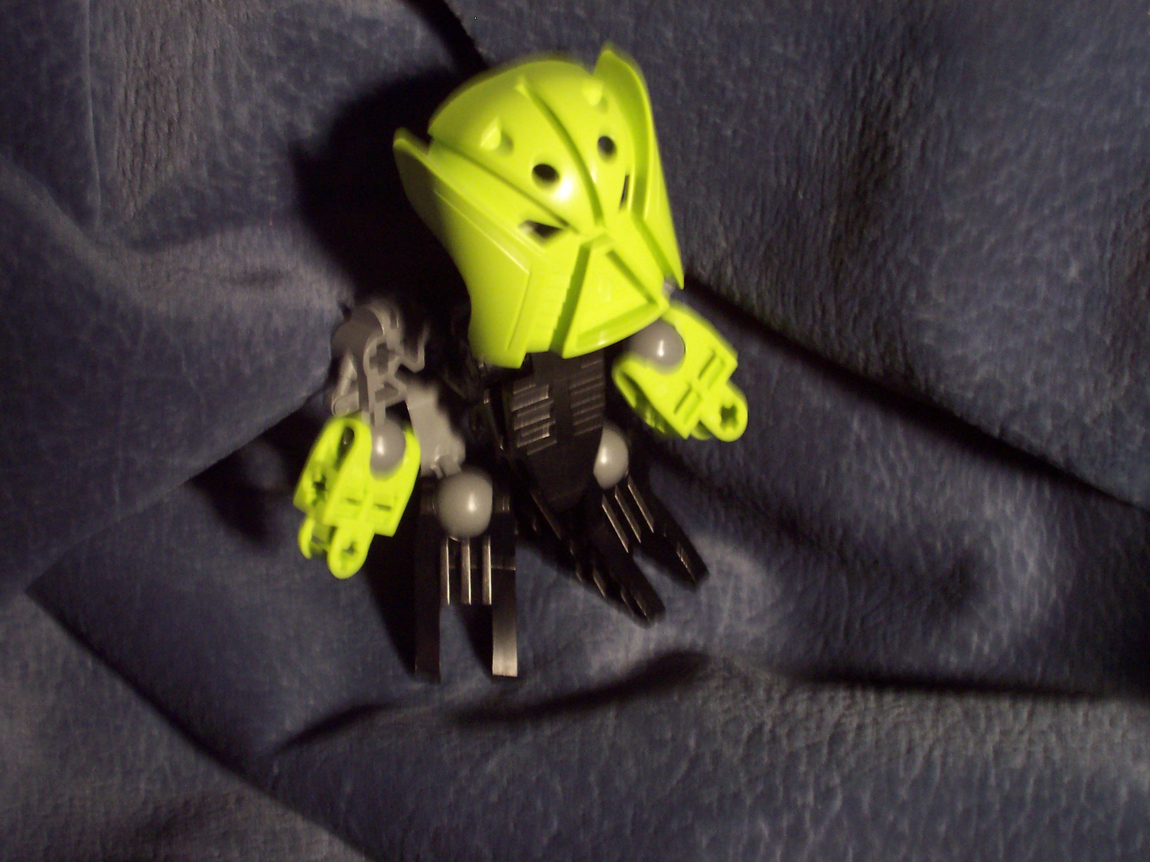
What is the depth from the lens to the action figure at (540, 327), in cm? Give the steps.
Edge pixels: (516, 63), (512, 678)
Real size across the line of sight ≈ 9.7 cm
Size in the image = sqrt((516 - 512)^2 + (678 - 63)^2) = 615 px
Focal length ≈ 1890 px
Depth = focal length * real size / size in the image = 1890 * 9.7 / 615 = 29.8 cm
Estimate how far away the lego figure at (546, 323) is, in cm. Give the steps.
Edge pixels: (514, 63), (510, 678)
Real size across the line of sight ≈ 9.7 cm
Size in the image = sqrt((514 - 510)^2 + (678 - 63)^2) = 615 px
Depth = focal length * real size / size in the image = 1890 * 9.7 / 615 = 29.8 cm
